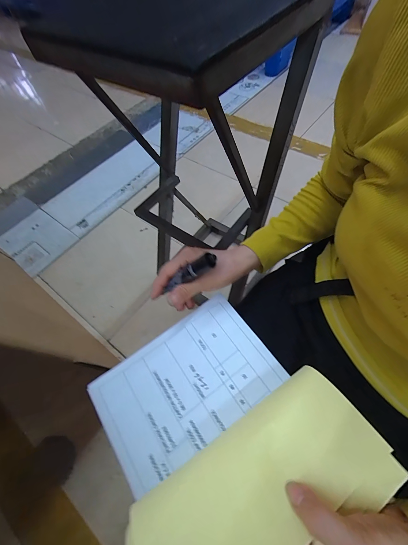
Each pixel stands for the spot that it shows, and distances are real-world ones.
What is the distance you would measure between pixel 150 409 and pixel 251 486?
0.145m

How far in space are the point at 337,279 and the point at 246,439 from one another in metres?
0.208

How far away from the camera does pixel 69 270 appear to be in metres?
0.912

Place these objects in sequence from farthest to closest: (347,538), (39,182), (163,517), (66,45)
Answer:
(39,182), (66,45), (163,517), (347,538)

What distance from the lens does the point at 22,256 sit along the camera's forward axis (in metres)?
0.992

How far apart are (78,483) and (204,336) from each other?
1.871ft

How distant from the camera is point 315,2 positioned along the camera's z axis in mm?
294

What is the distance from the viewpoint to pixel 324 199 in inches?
13.59

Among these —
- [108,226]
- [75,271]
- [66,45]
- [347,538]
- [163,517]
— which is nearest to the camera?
[347,538]

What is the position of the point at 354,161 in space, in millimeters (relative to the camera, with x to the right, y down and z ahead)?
(142, -104, 231)

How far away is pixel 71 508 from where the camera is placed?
60.8 cm

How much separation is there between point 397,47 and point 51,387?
876 millimetres

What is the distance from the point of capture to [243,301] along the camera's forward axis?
404 mm

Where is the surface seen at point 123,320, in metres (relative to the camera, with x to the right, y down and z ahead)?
(-0.249, 0.147, 0.814)

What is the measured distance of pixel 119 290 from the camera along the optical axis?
2.830 ft

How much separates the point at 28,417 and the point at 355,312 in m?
0.805

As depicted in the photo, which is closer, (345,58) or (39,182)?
(39,182)

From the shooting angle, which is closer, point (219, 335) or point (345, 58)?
point (219, 335)

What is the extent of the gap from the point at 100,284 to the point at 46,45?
654 millimetres

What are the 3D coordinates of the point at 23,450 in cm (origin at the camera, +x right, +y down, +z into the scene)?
(-44.3, 43.7, 66.6)

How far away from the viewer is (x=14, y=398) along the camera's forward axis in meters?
0.690

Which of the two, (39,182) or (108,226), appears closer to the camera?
(108,226)

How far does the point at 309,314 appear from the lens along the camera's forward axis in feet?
1.181
